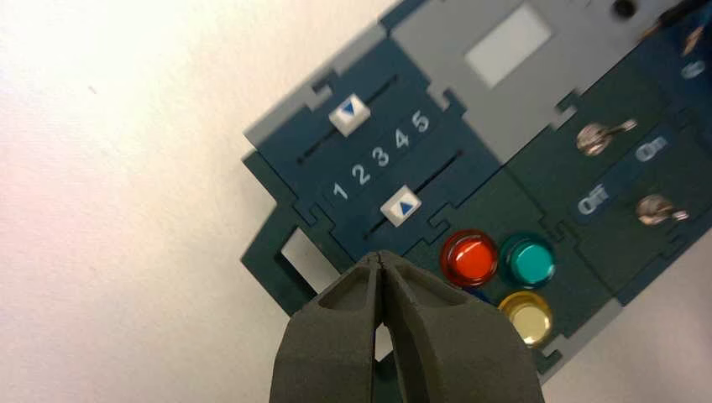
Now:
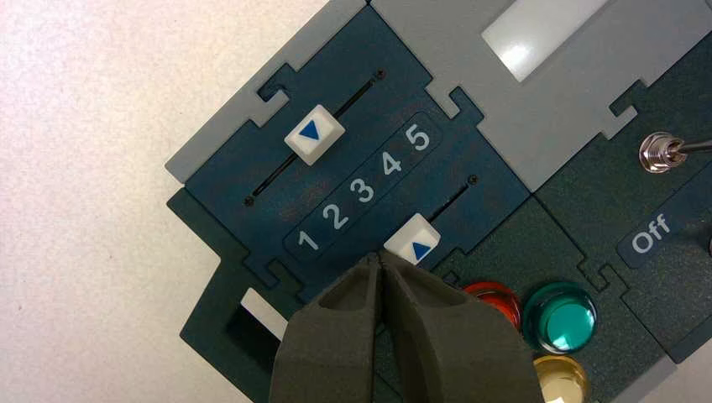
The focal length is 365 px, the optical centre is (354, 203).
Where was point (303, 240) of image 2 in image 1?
[337, 191]
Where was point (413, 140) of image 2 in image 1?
[417, 124]
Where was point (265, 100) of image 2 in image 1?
[316, 92]
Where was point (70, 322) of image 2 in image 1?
[130, 284]
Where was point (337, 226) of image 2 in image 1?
[362, 181]
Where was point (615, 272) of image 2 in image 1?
[568, 227]
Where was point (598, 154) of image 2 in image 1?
[549, 138]
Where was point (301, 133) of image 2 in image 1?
[341, 112]
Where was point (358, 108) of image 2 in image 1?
[379, 100]
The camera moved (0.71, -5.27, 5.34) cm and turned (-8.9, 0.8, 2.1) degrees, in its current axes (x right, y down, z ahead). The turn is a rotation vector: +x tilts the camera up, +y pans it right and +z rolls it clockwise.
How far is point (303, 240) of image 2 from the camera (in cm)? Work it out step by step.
In image 1: (337, 191)
Lens distortion: small
Without the rotation = (337, 191) rotated by (8.9, -0.8, -2.1) degrees = (330, 134)
Shift in y = 134 - 240 = -106 px
Pixels from centre = 134 - 203 = -69 px
Depth = (focal length * move down - pixels from centre * move ahead) / shift = (365 * (-5.27) - (-69) * 5.34) / (-106) = (-1923.55 - (-368.46)) / (-106) = -1555.09 / (-106) = 14.7 cm
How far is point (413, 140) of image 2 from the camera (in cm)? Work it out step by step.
In image 1: (417, 124)
Lens distortion: small
Without the rotation = (417, 124) rotated by (8.9, -0.8, -2.1) degrees = (411, 60)
Shift in y = 60 - 140 = -80 px
Pixels from centre = 60 - 203 = -143 px
Depth = (focal length * move down - pixels from centre * move ahead) / shift = (365 * (-5.27) - (-143) * 5.34) / (-80) = (-1923.55 - (-763.62)) / (-80) = -1159.93 / (-80) = 14.5 cm
